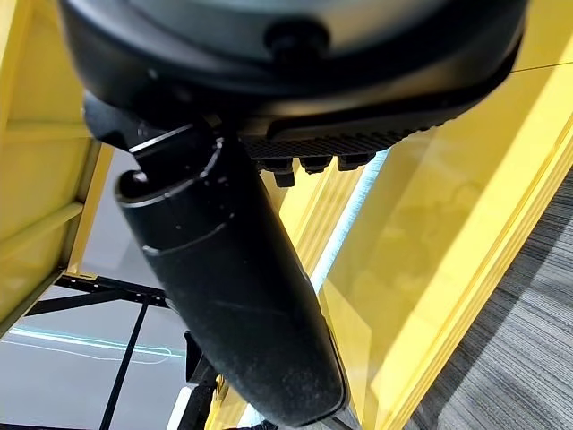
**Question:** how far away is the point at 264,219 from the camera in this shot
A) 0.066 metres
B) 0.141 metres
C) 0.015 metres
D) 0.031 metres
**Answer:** A) 0.066 metres

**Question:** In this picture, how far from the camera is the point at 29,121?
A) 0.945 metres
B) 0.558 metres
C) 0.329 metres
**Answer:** C) 0.329 metres

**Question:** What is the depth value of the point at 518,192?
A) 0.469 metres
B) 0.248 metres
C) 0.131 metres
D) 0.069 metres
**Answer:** A) 0.469 metres

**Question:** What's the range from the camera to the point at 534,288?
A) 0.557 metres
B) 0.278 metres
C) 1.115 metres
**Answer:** A) 0.557 metres

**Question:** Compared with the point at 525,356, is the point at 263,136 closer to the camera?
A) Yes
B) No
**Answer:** A) Yes

